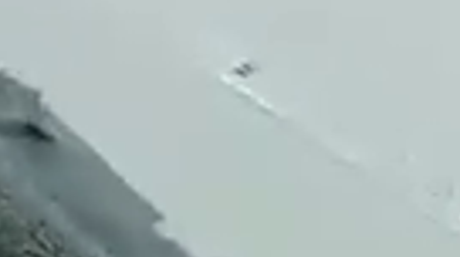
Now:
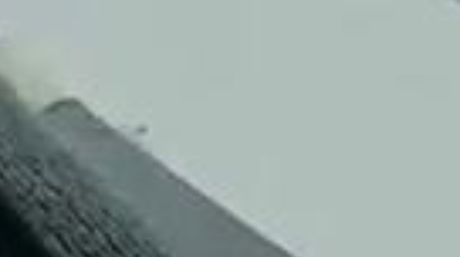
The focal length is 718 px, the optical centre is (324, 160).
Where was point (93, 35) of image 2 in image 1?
[218, 224]
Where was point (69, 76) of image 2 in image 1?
[208, 247]
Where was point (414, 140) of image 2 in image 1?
out of view
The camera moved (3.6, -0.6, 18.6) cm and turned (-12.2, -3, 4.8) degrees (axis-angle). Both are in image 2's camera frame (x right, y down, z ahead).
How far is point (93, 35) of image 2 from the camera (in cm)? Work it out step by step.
In image 1: (218, 224)
Lens distortion: too large to triangulate
Depth ≈ 22.1 cm
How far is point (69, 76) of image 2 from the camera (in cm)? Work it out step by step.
In image 1: (208, 247)
Lens distortion: too large to triangulate
Depth ≈ 20.8 cm
